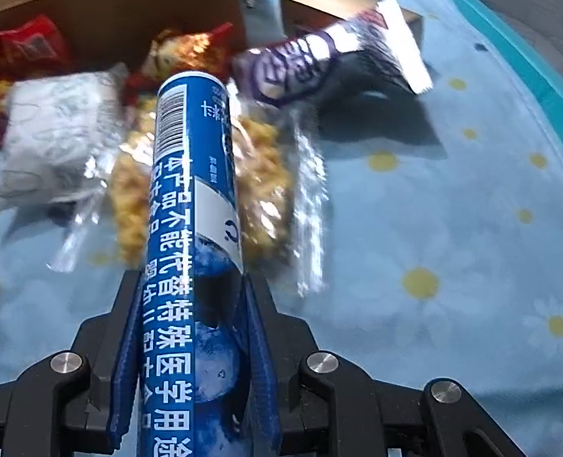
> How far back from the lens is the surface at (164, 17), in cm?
23.9 cm
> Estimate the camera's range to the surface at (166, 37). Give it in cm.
23.5 cm
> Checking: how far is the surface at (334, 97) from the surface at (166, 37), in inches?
4.5 in
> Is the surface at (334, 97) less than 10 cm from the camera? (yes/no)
No
